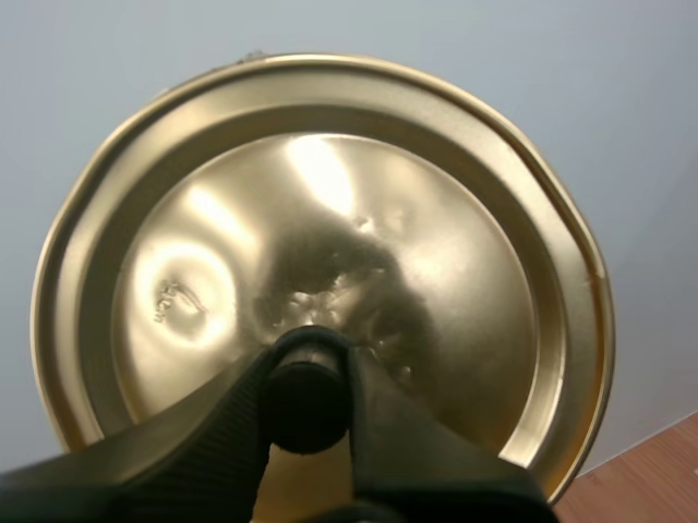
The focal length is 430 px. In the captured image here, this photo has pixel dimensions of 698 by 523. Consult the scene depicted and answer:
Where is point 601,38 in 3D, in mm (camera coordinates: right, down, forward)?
(204, -185, 349)

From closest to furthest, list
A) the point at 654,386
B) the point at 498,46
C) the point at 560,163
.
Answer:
the point at 498,46 < the point at 560,163 < the point at 654,386

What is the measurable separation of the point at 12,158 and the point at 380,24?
0.282m

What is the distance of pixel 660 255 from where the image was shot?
1.486 feet

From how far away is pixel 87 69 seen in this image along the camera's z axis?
0.289m

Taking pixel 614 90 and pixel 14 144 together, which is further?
pixel 614 90

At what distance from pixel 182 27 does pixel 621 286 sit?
1.575 feet

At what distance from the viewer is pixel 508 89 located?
349 mm

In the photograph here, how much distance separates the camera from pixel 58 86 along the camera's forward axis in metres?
0.289

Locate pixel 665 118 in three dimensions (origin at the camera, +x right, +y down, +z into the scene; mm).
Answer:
(287, -132, 390)

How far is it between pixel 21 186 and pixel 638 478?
759 mm

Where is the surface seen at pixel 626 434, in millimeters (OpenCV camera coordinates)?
(362, 233, 562)

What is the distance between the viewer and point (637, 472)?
57.0cm

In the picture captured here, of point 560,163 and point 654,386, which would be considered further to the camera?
point 654,386

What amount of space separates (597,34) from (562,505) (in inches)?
22.98

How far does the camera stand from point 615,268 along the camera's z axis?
0.447 m

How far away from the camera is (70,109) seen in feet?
0.968

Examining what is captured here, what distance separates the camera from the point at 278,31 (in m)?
0.302

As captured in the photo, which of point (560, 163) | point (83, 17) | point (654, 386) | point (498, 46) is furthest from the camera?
point (654, 386)

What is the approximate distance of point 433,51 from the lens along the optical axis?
0.327 meters

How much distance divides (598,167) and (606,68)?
0.086 metres
